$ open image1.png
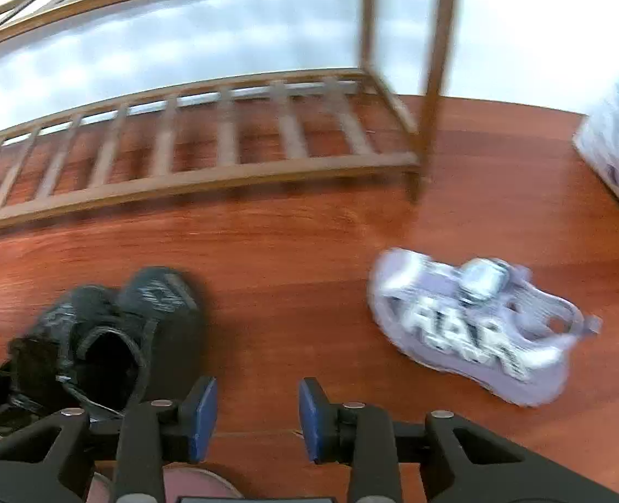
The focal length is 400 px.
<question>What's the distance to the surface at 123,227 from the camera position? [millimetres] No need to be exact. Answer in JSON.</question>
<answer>{"estimate_mm": 417}</answer>
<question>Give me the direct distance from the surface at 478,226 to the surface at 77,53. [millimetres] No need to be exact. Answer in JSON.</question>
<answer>{"estimate_mm": 583}</answer>
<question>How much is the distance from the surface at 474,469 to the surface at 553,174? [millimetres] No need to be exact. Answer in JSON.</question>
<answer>{"estimate_mm": 573}</answer>
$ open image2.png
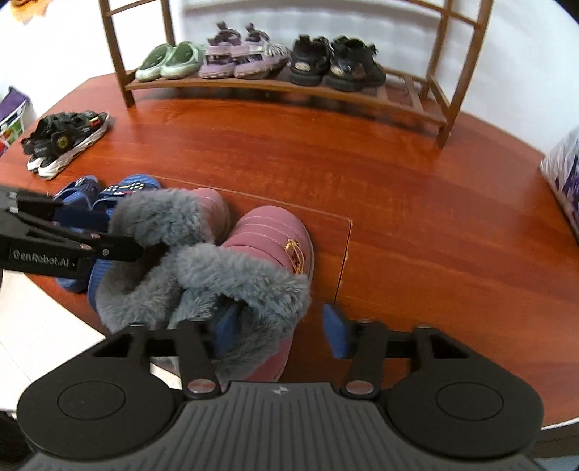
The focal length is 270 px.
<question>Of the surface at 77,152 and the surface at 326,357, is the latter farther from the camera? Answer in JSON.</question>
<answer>{"estimate": false}</answer>
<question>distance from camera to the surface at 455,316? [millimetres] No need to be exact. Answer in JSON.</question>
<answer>{"estimate_mm": 247}</answer>
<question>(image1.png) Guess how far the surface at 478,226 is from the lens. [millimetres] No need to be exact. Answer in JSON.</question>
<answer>{"estimate_mm": 432}</answer>
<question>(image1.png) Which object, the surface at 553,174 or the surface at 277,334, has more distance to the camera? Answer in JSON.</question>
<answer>{"estimate": "surface at 553,174"}</answer>
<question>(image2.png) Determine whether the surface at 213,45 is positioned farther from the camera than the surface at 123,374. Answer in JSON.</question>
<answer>{"estimate": true}</answer>
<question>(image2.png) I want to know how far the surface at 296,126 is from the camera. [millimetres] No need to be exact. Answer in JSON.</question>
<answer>{"estimate_mm": 434}</answer>
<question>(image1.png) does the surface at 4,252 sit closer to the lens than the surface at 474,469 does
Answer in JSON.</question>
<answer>{"estimate": false}</answer>
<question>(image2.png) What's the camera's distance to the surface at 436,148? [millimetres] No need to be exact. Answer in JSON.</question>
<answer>{"estimate_mm": 431}</answer>
